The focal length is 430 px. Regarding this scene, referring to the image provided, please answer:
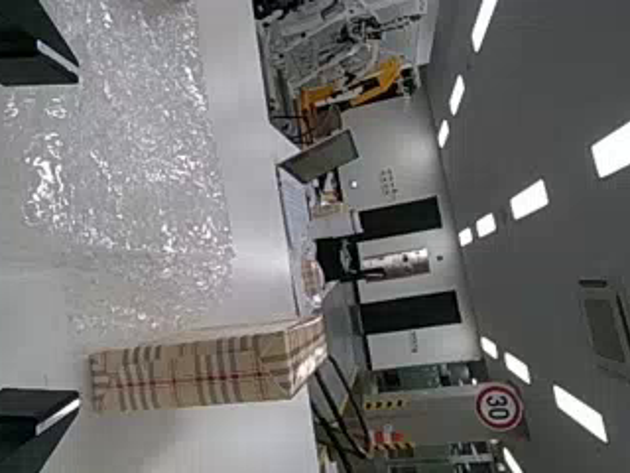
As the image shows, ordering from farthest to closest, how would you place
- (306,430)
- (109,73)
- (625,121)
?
(625,121) → (306,430) → (109,73)

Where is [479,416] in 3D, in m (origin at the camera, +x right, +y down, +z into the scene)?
(1.625, 1.795, 4.363)

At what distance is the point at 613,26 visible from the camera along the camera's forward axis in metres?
2.986

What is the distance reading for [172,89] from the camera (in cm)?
36.4

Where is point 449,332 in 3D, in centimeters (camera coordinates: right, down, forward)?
(192.5, 137.7, 630.0)

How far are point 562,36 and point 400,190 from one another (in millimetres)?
3157

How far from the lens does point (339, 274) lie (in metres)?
1.651

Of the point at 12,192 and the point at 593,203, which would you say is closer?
the point at 12,192

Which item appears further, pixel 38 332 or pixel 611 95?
pixel 611 95

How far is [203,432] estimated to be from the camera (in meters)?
0.310

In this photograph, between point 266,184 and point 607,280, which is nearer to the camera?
point 266,184

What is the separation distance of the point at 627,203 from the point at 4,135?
12.304ft

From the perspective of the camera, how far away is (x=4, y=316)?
162 millimetres

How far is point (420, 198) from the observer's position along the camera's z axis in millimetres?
6461

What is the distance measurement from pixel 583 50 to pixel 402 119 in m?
3.238

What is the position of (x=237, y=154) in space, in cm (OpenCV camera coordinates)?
(-9.9, -10.3, 53.3)

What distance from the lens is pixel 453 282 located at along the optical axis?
6.345 meters

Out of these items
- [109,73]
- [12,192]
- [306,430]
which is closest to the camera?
[12,192]

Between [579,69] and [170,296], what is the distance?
13.144 feet

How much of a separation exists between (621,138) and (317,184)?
2.401m

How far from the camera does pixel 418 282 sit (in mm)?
6431

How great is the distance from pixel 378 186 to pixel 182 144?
6298 mm

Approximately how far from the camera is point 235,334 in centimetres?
20.6
